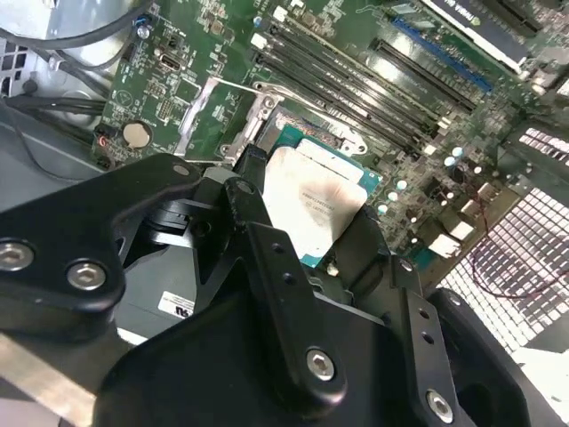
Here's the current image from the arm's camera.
point (451, 320) minus point (132, 347) depth:
0.043 meters
point (513, 197) distance to camera:
0.272 meters
camera-to-point (290, 52) distance:
0.250 meters
sensor-to-point (487, 364) distance:
0.096 meters
